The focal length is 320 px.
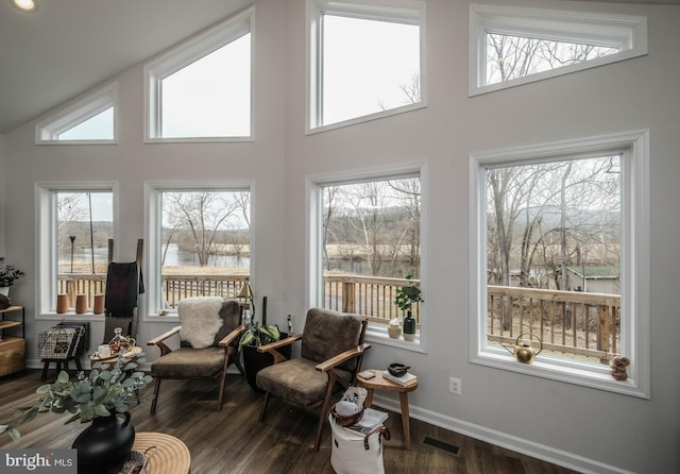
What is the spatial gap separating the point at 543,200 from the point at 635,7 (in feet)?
4.12

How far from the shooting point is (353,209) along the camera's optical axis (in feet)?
10.8

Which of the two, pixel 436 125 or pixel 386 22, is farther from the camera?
pixel 386 22

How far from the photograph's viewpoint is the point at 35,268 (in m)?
3.67

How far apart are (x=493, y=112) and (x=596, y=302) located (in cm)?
154

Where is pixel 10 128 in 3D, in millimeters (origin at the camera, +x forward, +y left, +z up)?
(3744, 3917, 1293)

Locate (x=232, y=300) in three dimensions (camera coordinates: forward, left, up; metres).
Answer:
(3.40, 1.16, -0.68)

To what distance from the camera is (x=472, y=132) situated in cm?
244

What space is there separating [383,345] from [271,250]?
156cm

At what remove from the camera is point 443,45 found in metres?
2.57

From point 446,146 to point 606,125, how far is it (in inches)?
39.0

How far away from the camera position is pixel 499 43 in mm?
2510

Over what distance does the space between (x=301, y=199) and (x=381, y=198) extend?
87cm

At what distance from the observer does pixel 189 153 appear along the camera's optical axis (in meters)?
3.58

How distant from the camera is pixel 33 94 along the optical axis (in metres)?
3.46

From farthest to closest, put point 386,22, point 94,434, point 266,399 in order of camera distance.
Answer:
1. point 386,22
2. point 266,399
3. point 94,434

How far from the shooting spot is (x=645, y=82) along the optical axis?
190cm

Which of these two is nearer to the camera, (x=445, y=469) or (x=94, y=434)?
(x=94, y=434)

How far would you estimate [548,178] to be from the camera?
235 centimetres

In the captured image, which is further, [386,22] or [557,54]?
[386,22]

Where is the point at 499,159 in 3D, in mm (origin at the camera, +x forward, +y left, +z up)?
(2371, -1202, 579)

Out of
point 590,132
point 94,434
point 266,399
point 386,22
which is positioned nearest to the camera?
point 94,434

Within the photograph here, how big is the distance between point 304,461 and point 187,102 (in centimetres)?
386
